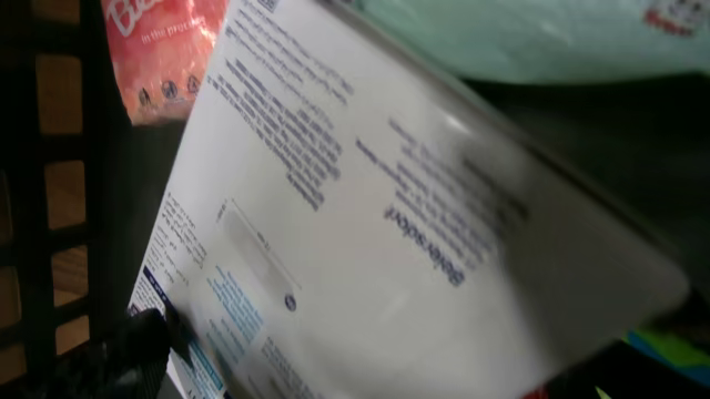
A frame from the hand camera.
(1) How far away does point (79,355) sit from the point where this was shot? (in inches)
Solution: Point (79,355) sits about 2.6 inches away.
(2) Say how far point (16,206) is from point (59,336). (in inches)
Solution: That's roughly 2.5 inches.
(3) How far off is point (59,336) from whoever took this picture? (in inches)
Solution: It's roughly 6.0 inches from the lens.
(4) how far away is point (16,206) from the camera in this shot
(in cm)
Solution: It's about 12.2 centimeters away.
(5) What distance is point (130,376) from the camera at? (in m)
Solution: About 0.079 meters.
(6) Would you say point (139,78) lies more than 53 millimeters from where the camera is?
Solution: Yes.
